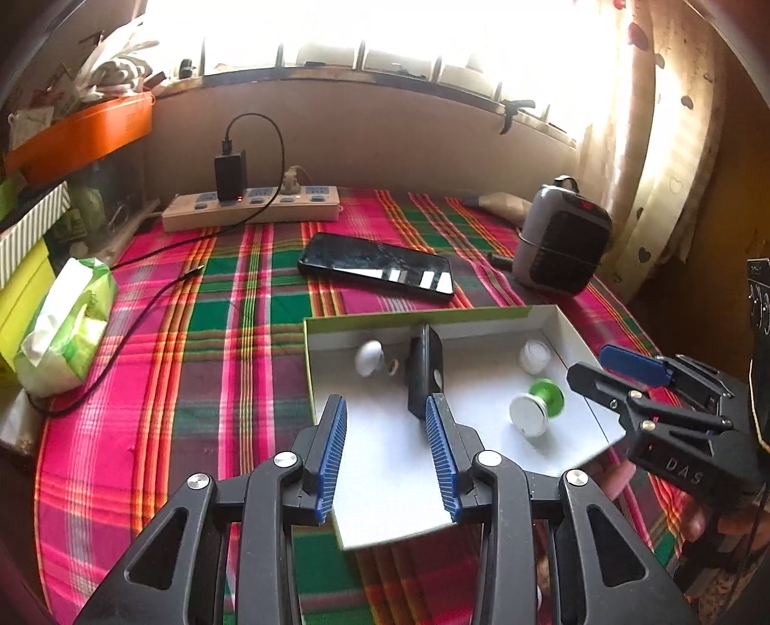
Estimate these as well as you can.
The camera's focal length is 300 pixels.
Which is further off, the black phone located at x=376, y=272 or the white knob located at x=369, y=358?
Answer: The black phone is more distant.
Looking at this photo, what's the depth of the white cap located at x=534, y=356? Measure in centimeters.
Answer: About 23.3 centimeters from the camera.
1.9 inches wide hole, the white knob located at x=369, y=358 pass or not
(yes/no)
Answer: Yes
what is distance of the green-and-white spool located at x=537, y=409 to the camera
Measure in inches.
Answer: 6.9 inches from the camera.
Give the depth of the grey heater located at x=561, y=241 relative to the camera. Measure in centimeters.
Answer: Roughly 28.6 centimeters from the viewpoint.
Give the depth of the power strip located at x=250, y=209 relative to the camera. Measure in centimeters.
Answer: Approximately 33.6 centimeters.
